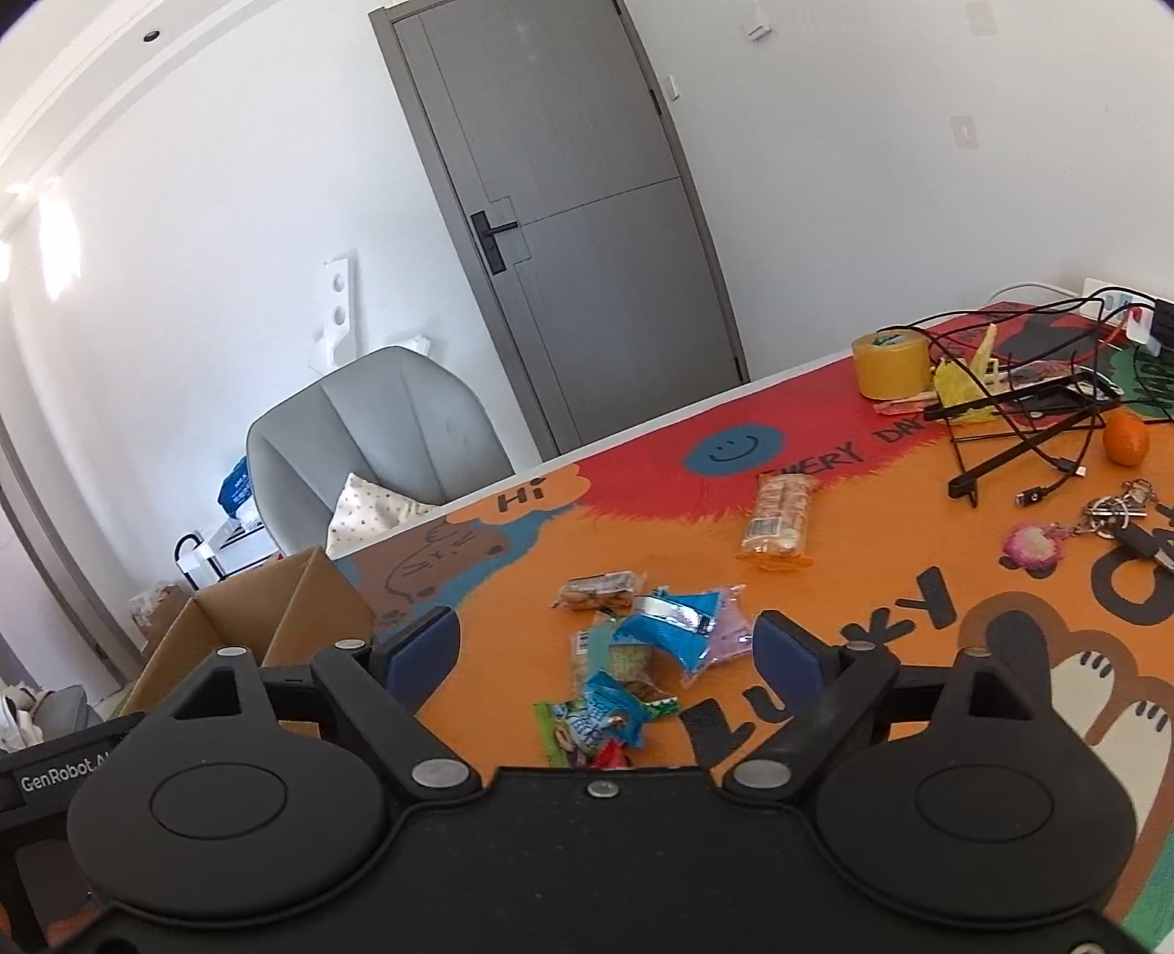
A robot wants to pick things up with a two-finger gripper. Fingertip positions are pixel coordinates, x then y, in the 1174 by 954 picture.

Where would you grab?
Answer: [[744, 527], [825, 520]]

